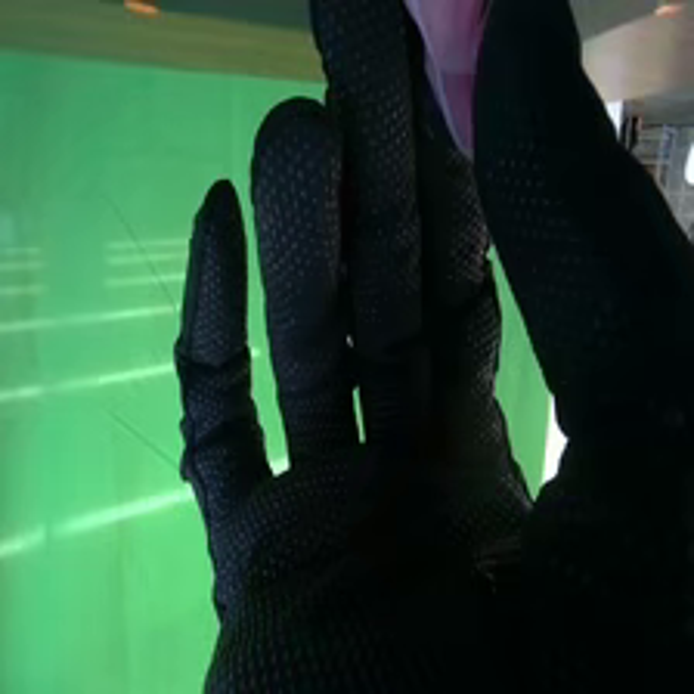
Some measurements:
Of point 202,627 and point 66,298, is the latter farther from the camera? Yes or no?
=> No
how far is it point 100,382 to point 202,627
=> 15.7 inches
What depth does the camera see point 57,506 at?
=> 27.6 inches
